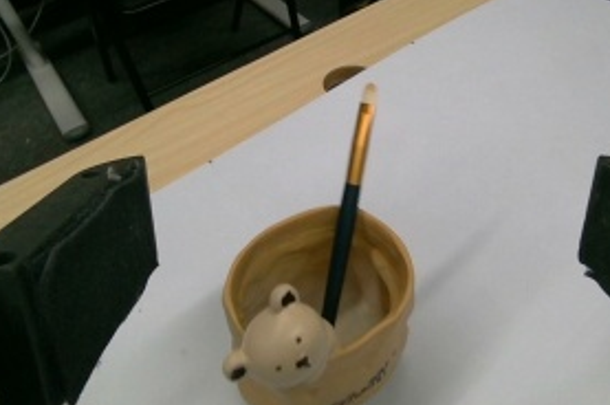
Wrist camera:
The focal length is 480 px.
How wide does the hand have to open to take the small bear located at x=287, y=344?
1.1 in
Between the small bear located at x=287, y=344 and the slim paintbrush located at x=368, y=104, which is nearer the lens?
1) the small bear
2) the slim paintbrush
1
